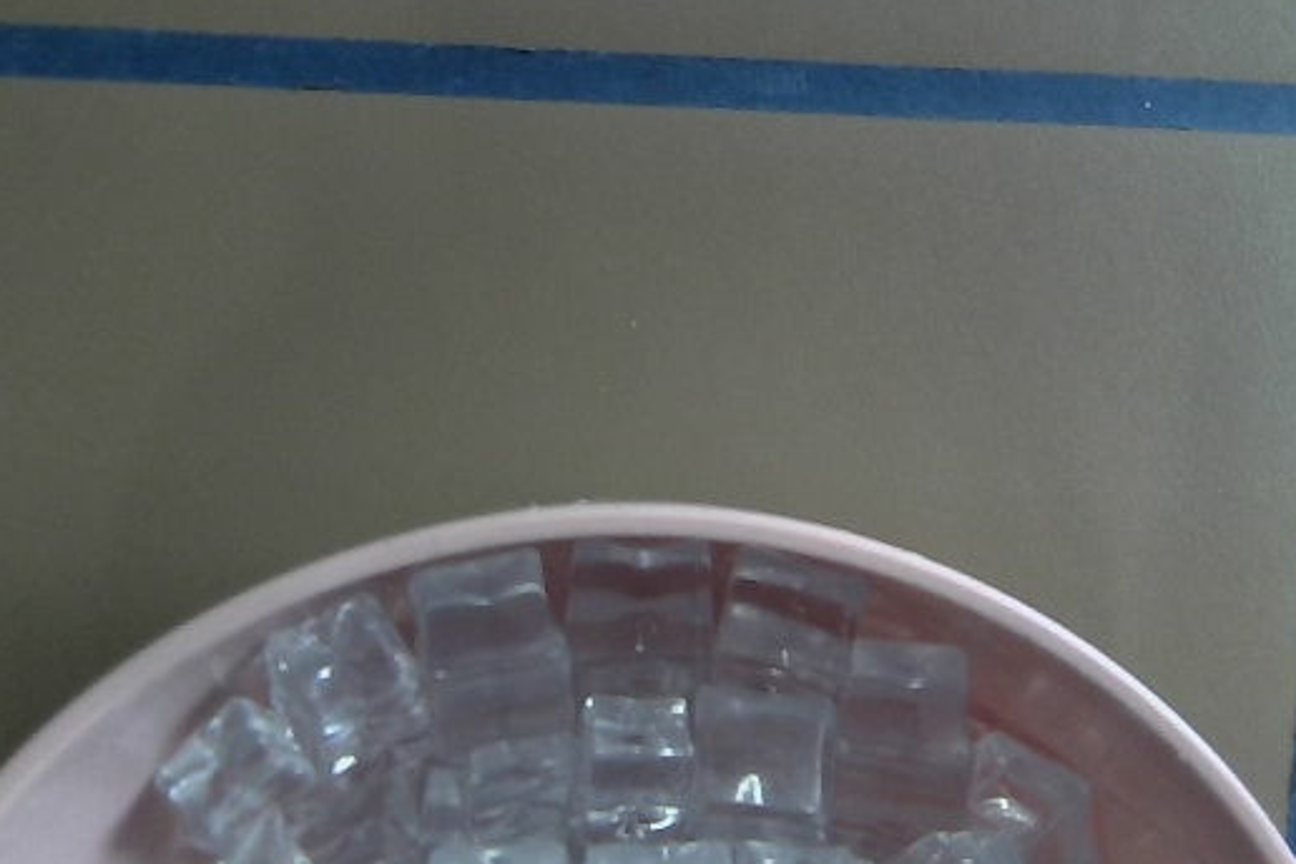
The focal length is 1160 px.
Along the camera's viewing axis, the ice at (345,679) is 181 mm out.
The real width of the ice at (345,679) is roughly 21 mm.
